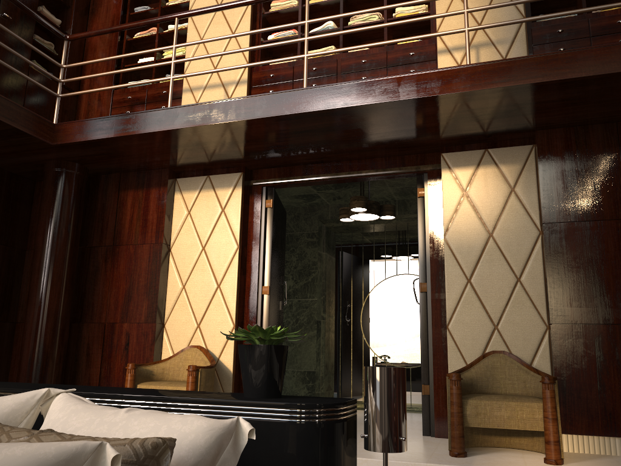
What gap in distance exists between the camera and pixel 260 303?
13.3 ft

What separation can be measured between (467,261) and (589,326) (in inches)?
30.9

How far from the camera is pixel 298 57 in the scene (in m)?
3.39

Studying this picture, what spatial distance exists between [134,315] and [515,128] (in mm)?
3007

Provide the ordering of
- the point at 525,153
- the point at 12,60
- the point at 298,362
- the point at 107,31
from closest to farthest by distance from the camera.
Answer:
the point at 525,153 → the point at 107,31 → the point at 12,60 → the point at 298,362

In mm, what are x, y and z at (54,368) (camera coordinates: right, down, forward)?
(-1858, 979, 3900)

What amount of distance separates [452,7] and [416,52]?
0.40 metres

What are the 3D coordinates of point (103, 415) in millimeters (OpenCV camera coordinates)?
(-485, 429, 1260)

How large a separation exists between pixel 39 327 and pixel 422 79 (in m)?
3.15

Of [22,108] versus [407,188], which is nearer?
[22,108]

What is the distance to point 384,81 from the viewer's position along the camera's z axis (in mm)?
3124

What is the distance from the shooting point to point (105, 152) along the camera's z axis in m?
3.97

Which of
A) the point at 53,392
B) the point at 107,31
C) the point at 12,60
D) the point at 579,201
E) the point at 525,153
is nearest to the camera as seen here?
the point at 53,392

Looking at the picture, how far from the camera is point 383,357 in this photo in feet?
17.7

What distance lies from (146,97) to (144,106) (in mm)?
86

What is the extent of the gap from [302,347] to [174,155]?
2389 millimetres

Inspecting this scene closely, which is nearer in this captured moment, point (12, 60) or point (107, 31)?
point (107, 31)

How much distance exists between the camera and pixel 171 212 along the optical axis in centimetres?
428

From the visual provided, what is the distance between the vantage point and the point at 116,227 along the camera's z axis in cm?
432

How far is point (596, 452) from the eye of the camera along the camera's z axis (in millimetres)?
2965

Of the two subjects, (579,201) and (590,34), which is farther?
(590,34)

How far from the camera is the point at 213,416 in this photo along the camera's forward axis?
1432 millimetres

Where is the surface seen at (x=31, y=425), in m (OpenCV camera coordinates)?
(-0.73, 0.51, 1.42)
